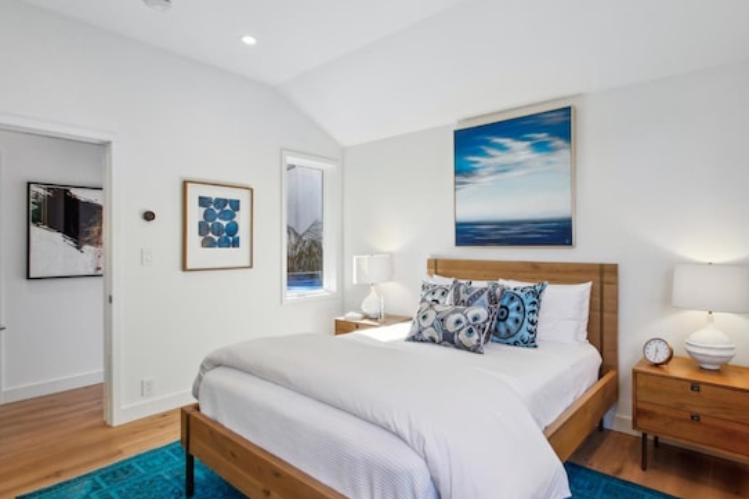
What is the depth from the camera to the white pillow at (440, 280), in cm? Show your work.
Edge pixels: (423, 278), (452, 282)
Real size parallel to the image plane ≈ 23.4 cm
Apparent size = √((452 − 423)² + (282 − 278)²) = 29 px
Focal length ≈ 430 px
Distance = focal length × real size ÷ apparent size = 430 × 23.4 ÷ 29 = 347.0 cm
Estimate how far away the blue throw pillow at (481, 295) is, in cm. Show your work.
Edge pixels: (451, 292), (502, 294)
Real size parallel to the image plane ≈ 33.6 cm
Apparent size = √((502 − 451)² + (294 − 292)²) = 51 px
Distance = focal length × real size ÷ apparent size = 430 × 33.6 ÷ 51 = 283.3 cm
